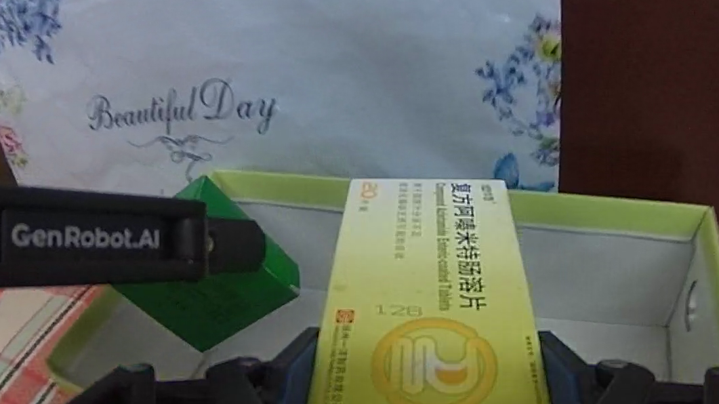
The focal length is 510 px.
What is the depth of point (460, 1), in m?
0.225
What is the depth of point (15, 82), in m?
0.310
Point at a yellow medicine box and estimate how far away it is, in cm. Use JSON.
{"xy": [427, 371], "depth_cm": 12.2}
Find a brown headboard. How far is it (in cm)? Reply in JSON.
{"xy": [717, 26], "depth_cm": 20.1}
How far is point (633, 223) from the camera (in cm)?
23.4
